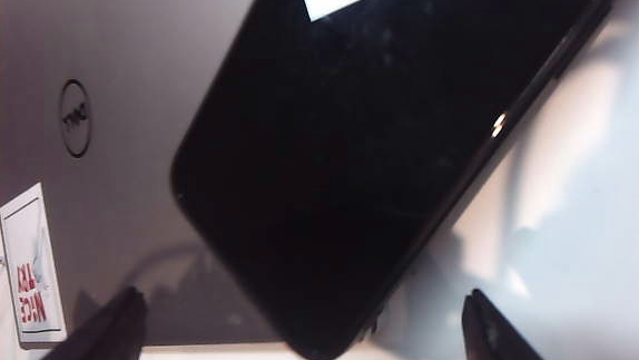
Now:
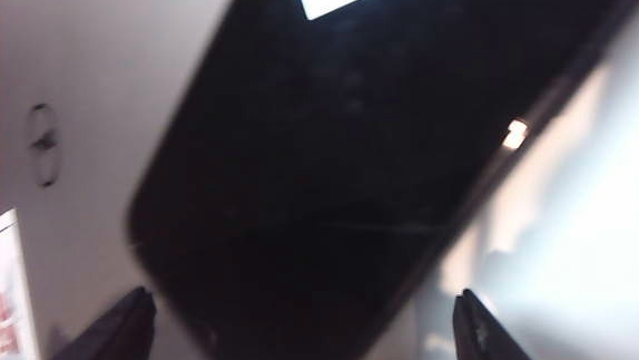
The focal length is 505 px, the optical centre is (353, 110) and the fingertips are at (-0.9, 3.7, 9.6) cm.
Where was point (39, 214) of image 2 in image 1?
[69, 185]
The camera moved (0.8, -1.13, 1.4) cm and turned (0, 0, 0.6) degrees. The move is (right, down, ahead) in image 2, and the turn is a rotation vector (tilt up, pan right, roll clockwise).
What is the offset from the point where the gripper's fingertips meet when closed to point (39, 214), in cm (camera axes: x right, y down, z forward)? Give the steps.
In image 1: (69, 185)
Lens distortion: small
Corrected for the turn = (69, 185) rotated by (0, 0, -0.6) degrees = (70, 188)
Parallax in x = 70 - 39 = 31 px
Pixels from centre = 70 - 353 = -283 px
Depth = (focal length · move right - pixels from centre · move ahead) / parallax = (505 · 0.8 - (-283) · 1.4) / 31 = (404 - (-396.2)) / 31 = 800.2 / 31 = 25.8 cm
Right of the camera = (x - centre x) · depth / focal length = (39 - 353) · 25.8 / 505 = -16.0 cm
Down from the camera = (y - centre y) · depth / focal length = (214 - 110) · 25.8 / 505 = 5.3 cm
From the fingertips = (right, down, depth) - fingertips = (-16.0, 5.3, 25.8) - (-0.9, 3.7, 9.6) = (-15.1, 1.6, 16.2) cm
Would closing now pinch that exact spot? no
